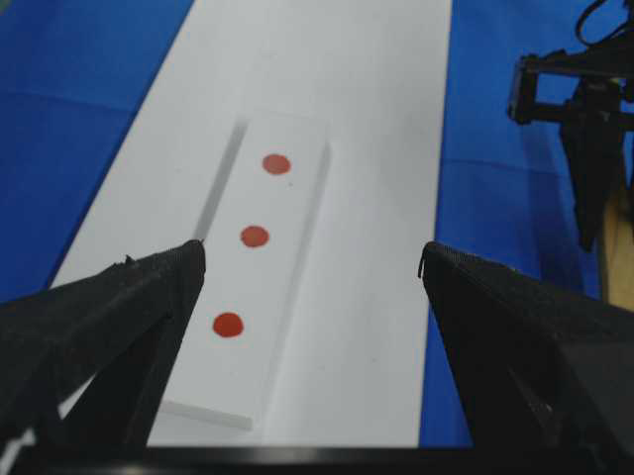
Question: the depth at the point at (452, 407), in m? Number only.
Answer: 0.343

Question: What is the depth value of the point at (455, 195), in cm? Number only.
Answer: 43.7

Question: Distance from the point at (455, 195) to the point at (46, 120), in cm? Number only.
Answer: 29.9

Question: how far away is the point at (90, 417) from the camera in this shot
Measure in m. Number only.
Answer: 0.127

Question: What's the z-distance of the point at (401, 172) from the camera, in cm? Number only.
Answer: 44.2

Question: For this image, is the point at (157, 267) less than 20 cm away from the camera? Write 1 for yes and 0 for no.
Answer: 1

